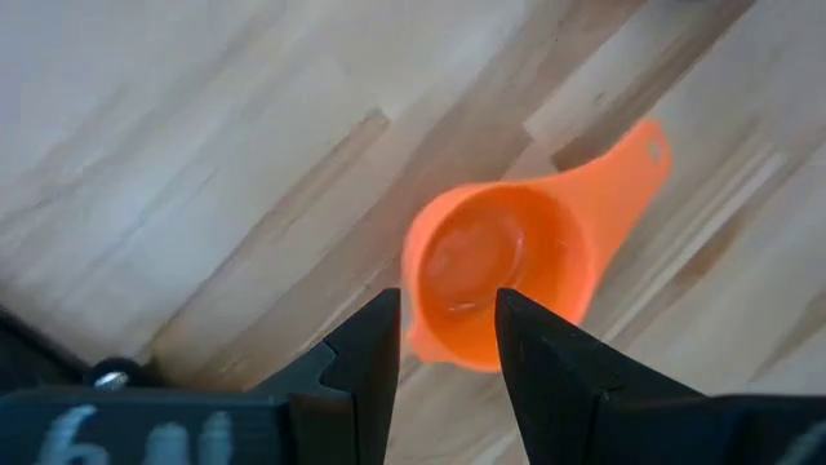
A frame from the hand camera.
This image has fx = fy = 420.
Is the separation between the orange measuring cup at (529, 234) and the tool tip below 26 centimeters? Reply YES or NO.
YES
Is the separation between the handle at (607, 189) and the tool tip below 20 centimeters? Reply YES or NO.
YES
